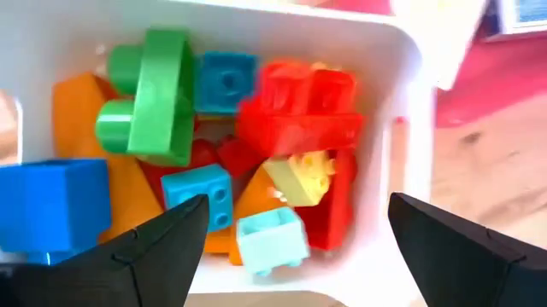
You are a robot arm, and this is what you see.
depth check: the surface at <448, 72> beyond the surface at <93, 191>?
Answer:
Yes
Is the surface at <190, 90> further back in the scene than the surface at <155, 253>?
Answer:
Yes
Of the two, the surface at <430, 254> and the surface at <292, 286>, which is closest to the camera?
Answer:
The surface at <430, 254>.
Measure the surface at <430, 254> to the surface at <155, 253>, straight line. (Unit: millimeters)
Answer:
Close to 78 mm.
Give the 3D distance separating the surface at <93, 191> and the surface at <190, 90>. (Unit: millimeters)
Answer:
That's roughly 70 mm.
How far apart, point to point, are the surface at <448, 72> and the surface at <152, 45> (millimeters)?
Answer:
About 191 mm.
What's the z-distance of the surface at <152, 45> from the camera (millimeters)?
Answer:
It's about 126 mm away.
